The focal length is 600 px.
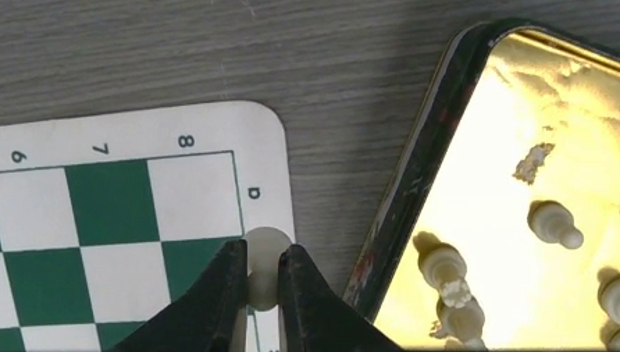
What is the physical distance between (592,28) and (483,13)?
41 mm

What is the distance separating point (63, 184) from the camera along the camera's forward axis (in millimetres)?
254

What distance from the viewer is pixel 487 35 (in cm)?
18.9

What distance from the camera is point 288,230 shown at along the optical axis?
0.835 ft

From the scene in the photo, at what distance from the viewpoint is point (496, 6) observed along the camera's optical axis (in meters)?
0.232

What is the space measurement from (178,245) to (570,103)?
0.552ft

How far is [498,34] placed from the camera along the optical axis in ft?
0.604

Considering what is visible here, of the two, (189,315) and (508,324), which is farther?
(508,324)

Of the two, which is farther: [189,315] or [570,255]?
[570,255]

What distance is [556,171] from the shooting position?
0.243 metres

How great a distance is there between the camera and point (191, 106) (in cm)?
24.4

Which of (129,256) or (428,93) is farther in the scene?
(129,256)

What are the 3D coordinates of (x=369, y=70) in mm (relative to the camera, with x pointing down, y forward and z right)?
(-42, 239, 23)

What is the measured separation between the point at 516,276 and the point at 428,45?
0.333 feet

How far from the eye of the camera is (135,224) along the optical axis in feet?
0.842

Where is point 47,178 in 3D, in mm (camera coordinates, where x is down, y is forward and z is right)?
(1, 253, -114)

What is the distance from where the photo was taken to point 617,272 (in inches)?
9.93

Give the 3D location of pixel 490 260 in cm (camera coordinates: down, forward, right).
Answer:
(3.5, 25.2, 7.4)

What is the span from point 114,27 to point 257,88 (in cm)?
6.3

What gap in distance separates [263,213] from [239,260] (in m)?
0.132

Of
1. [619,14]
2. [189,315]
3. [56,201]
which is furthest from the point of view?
[56,201]

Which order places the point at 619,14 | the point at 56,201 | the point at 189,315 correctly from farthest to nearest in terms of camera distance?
the point at 56,201 → the point at 619,14 → the point at 189,315
